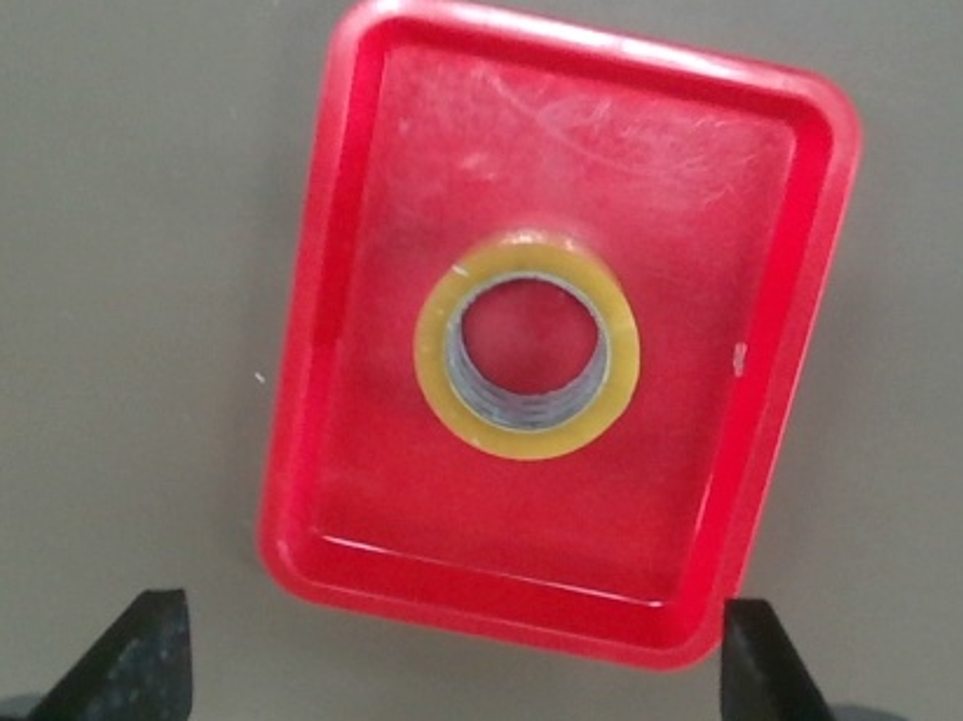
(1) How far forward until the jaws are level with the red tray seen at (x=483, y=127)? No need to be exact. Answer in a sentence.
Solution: The gripper's remaining advance to be level with the red tray seen at (x=483, y=127) is 328 mm.
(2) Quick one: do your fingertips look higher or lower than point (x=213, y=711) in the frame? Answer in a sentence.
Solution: The fingertips are higher in the frame.
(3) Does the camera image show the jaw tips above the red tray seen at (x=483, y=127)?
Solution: No.
